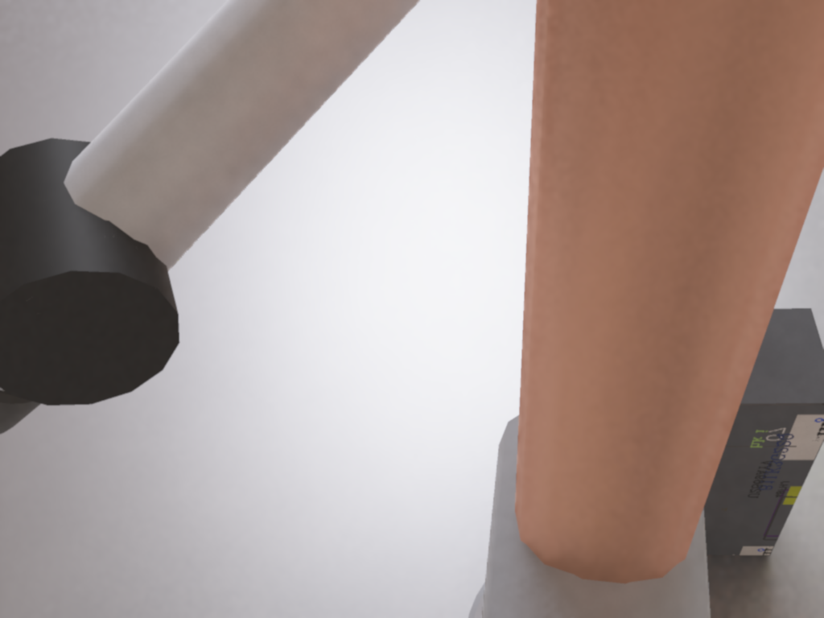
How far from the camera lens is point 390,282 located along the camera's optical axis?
0.778 m

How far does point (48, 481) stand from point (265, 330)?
0.643 feet

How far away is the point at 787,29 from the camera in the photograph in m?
0.189

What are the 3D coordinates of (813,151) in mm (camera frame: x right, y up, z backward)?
(96, 38, -225)

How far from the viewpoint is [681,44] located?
19.3 cm

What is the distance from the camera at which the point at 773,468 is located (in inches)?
20.43

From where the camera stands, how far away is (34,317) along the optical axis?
11.89 inches

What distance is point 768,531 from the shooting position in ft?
1.881

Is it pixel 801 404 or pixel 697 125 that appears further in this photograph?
pixel 801 404

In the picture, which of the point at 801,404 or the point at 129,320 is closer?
the point at 129,320

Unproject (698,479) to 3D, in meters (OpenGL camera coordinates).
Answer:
(0.103, -0.061, -0.336)

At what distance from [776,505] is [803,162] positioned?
1.239 feet

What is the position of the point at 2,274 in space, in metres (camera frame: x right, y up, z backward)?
(-0.131, 0.011, -0.299)

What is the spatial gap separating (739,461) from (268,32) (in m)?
0.348

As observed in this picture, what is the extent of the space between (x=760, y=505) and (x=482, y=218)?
36.1 centimetres

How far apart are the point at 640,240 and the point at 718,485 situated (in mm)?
341

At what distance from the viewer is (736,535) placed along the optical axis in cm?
57.9

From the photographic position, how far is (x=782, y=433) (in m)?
0.492

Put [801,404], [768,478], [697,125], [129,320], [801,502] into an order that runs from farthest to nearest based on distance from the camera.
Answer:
[801,502] > [768,478] > [801,404] > [129,320] > [697,125]

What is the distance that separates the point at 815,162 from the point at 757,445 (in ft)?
0.999

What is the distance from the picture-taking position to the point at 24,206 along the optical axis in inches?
12.41

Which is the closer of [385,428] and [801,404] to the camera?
[801,404]

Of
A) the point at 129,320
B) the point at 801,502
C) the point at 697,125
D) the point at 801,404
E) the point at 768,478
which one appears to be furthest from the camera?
the point at 801,502
